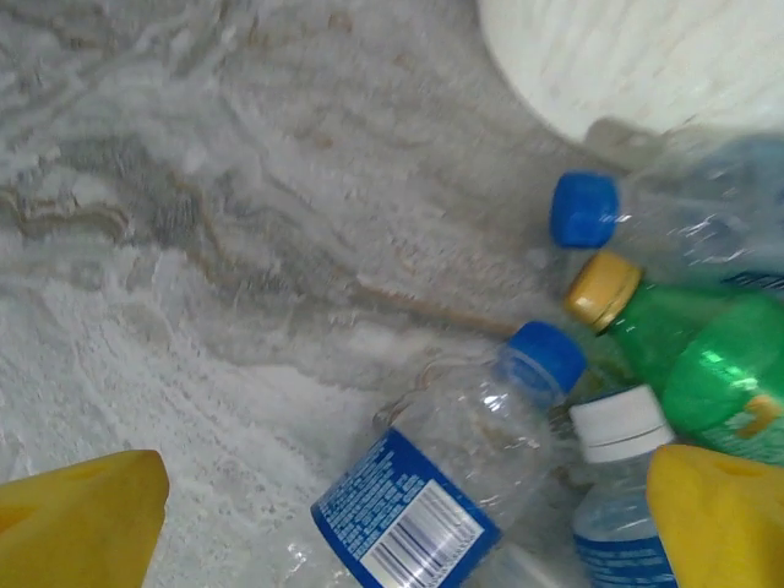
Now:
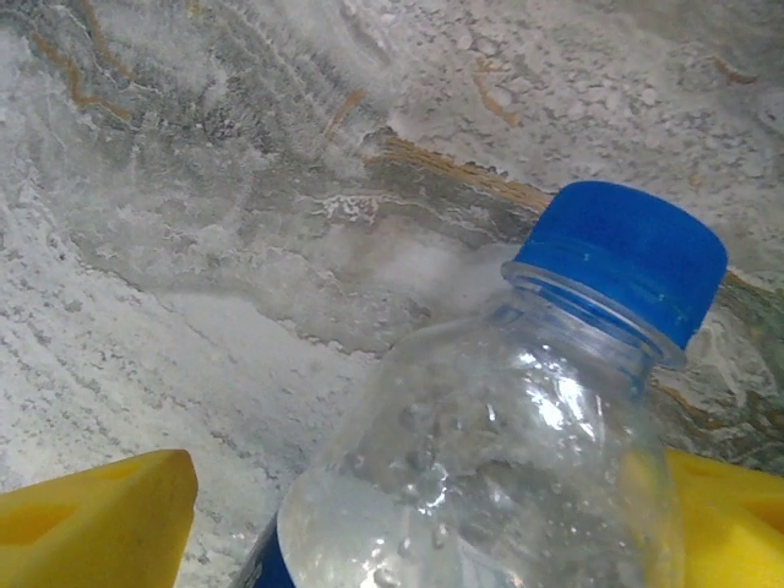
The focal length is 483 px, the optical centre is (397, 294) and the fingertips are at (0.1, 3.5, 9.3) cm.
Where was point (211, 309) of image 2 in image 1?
[274, 373]
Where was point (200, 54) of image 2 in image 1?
[267, 253]
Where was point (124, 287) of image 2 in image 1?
[230, 365]
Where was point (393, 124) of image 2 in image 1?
[359, 278]
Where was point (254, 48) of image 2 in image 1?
[292, 249]
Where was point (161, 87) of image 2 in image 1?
[249, 269]
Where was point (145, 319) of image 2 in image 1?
[241, 380]
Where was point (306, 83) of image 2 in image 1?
[317, 263]
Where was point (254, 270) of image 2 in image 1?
[295, 351]
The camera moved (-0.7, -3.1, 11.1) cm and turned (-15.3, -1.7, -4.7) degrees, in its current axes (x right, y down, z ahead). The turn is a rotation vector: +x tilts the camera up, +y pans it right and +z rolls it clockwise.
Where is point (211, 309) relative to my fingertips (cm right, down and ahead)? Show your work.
Same point in image 1: (274, 373)
Lens distortion: small
Without the rotation = (274, 373) rotated by (15.3, 1.7, 4.7) degrees = (289, 234)
Shift in x = 289 - 211 = 78 px
Pixels from centre = 289 - 397 = -108 px
Depth = (focal length * move right - pixels from centre * move ahead) / shift = (483 * (-0.7) - (-108) * 11.1) / 78 = (-338.1 - (-1198.8)) / 78 = 860.7 / 78 = 11.0 cm
Right of the camera = (x - centre x) * depth / focal length = (211 - 397) * 11.0 / 483 = -4.2 cm
Down from the camera = (y - centre y) * depth / focal length = (309 - 294) * 11.0 / 483 = 0.3 cm
From the fingertips = (right, down, depth) - fingertips = (-4.2, 0.3, 11.0) - (0.1, 3.5, 9.3) = (-4.3, -3.2, 1.7) cm
Between the fingers? no
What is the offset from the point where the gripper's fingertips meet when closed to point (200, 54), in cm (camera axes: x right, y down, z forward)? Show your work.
Same point in image 1: (267, 253)
Lens distortion: small
Without the rotation = (267, 253) rotated by (15.3, 1.7, 4.7) degrees = (284, 107)
Shift in x = 284 - 200 = 84 px
Pixels from centre = 284 - 397 = -113 px
Depth = (focal length * move right - pixels from centre * move ahead) / shift = (483 * (-0.7) - (-113) * 11.1) / 84 = (-338.1 - (-1254.3)) / 84 = 916.2 / 84 = 10.9 cm
Right of the camera = (x - centre x) * depth / focal length = (200 - 397) * 10.9 / 483 = -4.4 cm
Down from the camera = (y - centre y) * depth / focal length = (54 - 294) * 10.9 / 483 = -5.4 cm
From the fingertips = (right, down, depth) - fingertips = (-4.4, -5.4, 10.9) - (0.1, 3.5, 9.3) = (-4.5, -8.9, 1.6) cm
Between the fingers? no
